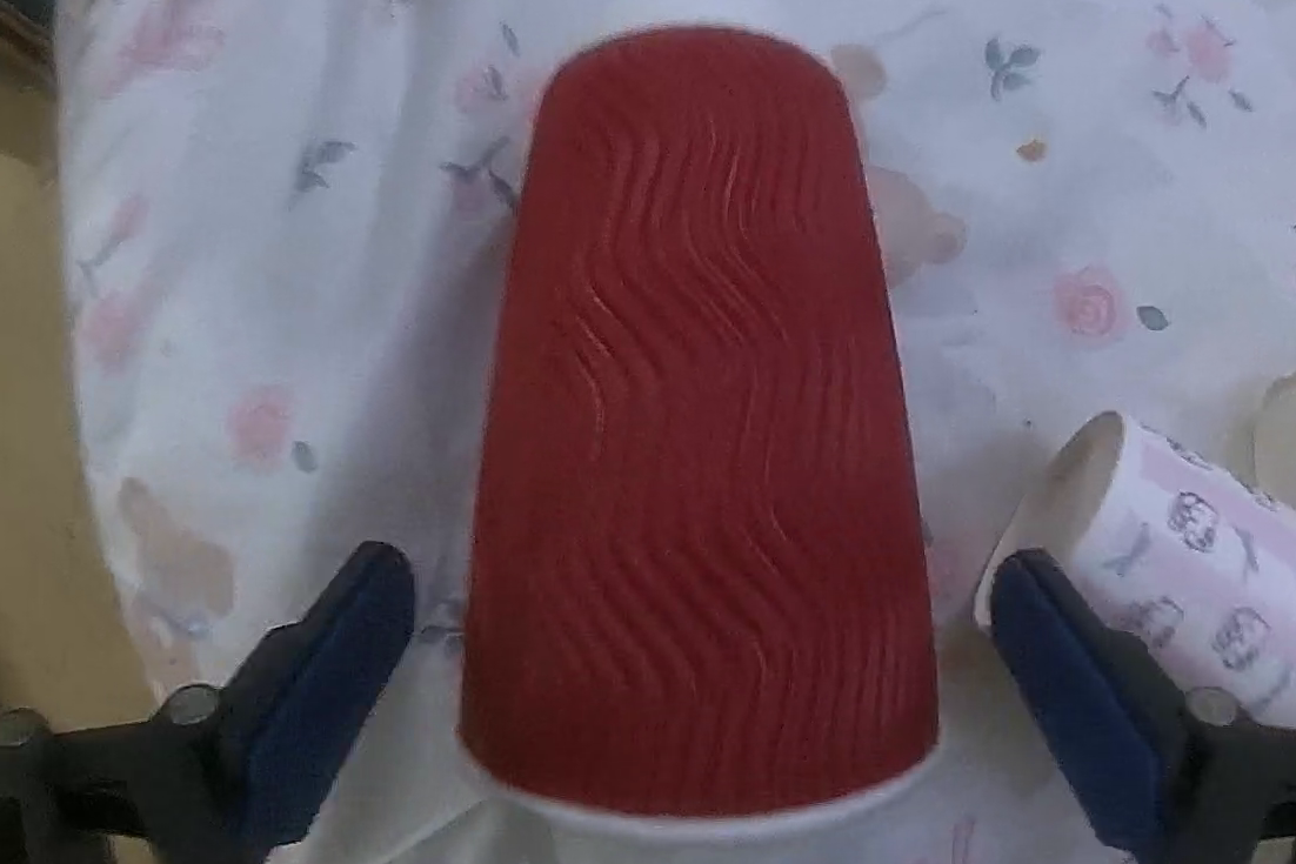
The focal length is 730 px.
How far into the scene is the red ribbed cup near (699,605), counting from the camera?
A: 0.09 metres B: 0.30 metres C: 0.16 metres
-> A
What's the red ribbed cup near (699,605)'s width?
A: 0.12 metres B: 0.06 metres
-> B
